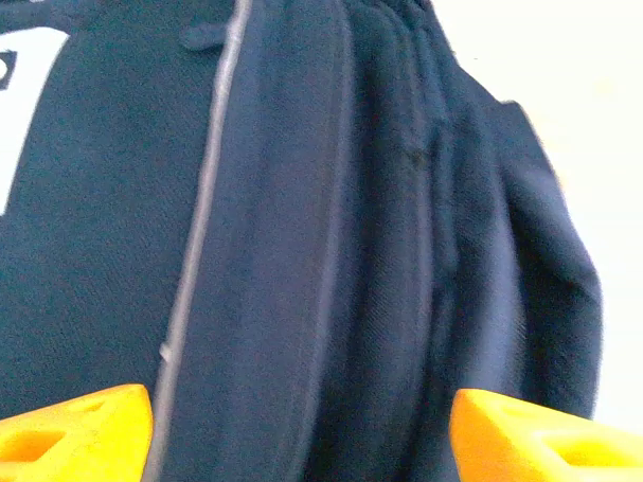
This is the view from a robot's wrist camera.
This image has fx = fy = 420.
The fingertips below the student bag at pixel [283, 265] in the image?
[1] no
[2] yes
[2] yes
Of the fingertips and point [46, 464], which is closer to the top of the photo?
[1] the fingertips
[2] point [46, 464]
[1] the fingertips
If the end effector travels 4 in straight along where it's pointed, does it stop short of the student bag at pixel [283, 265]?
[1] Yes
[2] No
[2] No
